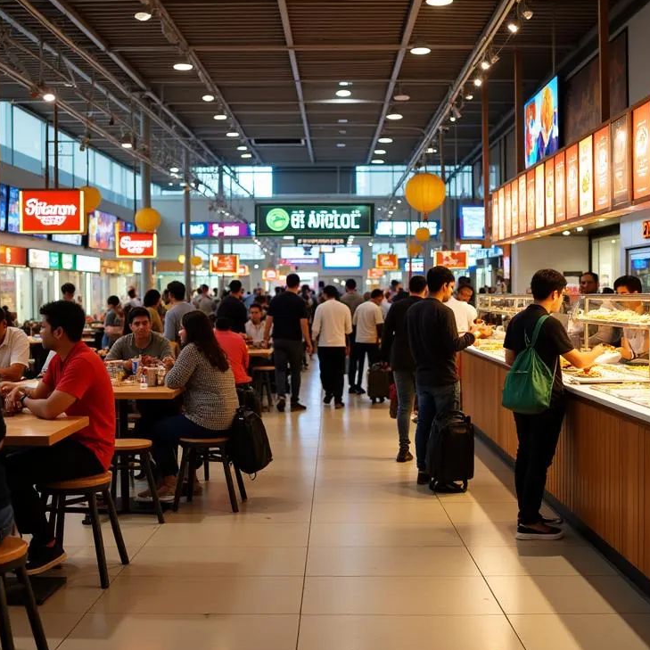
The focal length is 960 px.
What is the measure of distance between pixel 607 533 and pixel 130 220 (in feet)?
94.1

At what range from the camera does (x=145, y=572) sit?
5281mm

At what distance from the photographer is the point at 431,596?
482 centimetres

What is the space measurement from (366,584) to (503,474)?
11.2ft

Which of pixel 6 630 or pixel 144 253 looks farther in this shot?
pixel 144 253

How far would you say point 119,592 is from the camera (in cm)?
492

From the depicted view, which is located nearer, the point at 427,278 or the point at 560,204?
the point at 427,278

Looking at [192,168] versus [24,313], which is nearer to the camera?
[24,313]

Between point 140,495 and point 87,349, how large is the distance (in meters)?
2.26

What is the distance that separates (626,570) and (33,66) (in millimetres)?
13851

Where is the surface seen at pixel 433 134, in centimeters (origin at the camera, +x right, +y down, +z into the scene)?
(213, -374, 1899)

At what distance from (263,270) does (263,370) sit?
24.8m

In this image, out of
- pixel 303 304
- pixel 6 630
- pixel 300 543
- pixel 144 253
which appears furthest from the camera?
pixel 144 253

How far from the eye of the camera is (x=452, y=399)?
24.9 ft

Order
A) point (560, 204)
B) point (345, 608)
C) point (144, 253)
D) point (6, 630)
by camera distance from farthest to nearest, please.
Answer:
1. point (144, 253)
2. point (560, 204)
3. point (345, 608)
4. point (6, 630)

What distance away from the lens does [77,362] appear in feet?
16.7

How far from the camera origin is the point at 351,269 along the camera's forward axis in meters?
36.4

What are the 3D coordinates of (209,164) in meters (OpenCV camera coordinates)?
(-3.38, -4.71, 28.34)

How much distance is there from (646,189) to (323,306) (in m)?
5.98

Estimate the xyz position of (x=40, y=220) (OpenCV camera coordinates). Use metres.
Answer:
(-4.11, -1.51, 13.90)

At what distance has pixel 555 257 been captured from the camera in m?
16.1

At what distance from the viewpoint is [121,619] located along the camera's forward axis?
4.49 m

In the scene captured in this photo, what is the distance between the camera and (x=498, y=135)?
21403 mm
